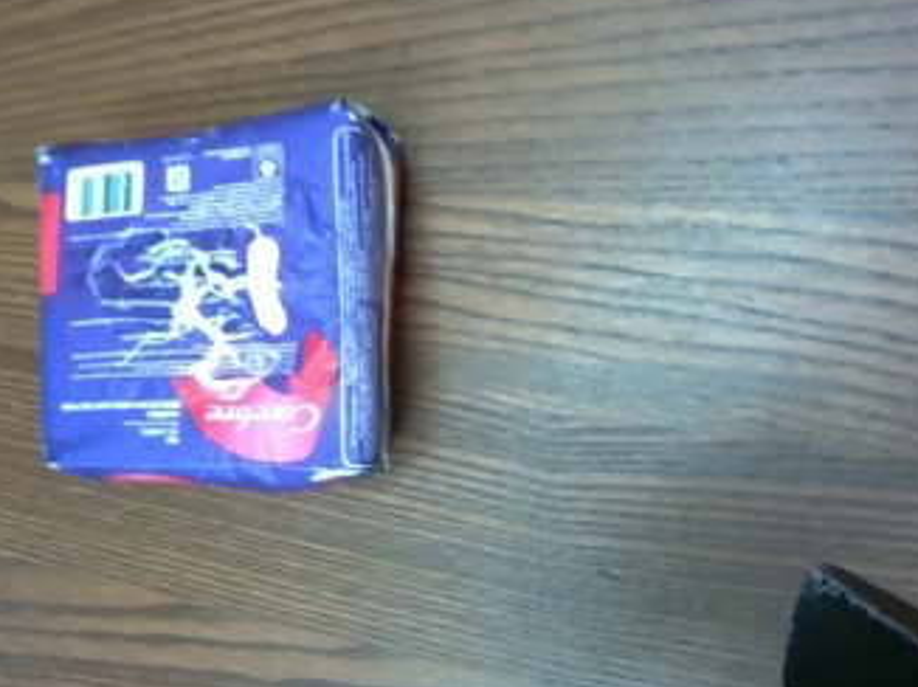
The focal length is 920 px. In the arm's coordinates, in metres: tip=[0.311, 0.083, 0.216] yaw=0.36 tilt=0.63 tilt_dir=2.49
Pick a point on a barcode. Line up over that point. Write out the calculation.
Barcode: pixel (102, 184)
Where the gripper would land: (591, 445)
Offset right in the picture ≈ -0.160 m
Offset up in the picture ≈ 0.090 m
Picture right, in the arm's axes = (cos(yaw), sin(yaw)) = (cos(0.36), sin(0.36)) = (0.936, 0.352)
Picture up, in the arm's axes = (-sin(yaw), cos(yaw)) = (-0.352, 0.936)
Move = offset right × picture right + offset up × picture up = -0.160 × (0.936, 0.352) + 0.090 × (-0.352, 0.936) = (-0.181, 0.028) m
Target = tip + move = (0.311, 0.083) + (-0.181, 0.028) = (0.130, 0.111) m
Distance to move = √((-0.181)² + 0.028²) = 0.183 m
Lined up to begin with (within 0.02 m)? 0.183 ≥ 0.02, so no
